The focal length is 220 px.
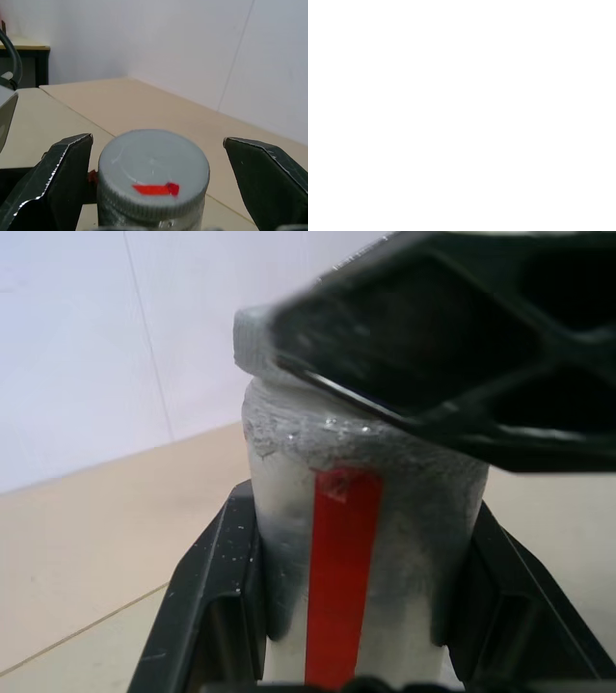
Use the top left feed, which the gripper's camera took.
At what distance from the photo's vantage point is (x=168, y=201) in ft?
0.206

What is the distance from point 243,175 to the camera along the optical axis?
0.086m

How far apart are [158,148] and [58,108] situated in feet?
1.600

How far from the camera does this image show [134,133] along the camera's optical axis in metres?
0.094

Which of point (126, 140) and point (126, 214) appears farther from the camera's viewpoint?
point (126, 140)

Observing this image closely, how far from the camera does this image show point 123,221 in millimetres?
65

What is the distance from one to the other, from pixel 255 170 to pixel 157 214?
0.133 ft

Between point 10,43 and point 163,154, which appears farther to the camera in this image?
point 10,43

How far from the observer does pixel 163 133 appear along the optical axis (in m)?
0.097

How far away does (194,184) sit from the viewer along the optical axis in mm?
78

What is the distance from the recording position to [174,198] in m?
0.064

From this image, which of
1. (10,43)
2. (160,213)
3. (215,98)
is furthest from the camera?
(215,98)

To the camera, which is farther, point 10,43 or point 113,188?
point 10,43

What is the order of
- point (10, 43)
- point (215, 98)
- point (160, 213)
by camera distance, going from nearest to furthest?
point (160, 213) < point (10, 43) < point (215, 98)

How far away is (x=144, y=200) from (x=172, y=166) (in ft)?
0.070

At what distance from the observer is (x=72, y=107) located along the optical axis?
0.539m

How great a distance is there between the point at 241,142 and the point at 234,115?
65.1cm

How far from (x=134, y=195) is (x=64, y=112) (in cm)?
48.5

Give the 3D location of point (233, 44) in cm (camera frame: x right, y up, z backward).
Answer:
(24.0, 21.3, -66.9)

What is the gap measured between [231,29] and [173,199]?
0.702 metres

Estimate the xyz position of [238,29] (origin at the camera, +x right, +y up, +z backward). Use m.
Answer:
(0.247, 0.255, -0.655)

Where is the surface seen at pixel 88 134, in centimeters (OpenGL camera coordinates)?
(-2.6, -0.8, -8.5)

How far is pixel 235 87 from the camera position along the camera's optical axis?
68.7cm
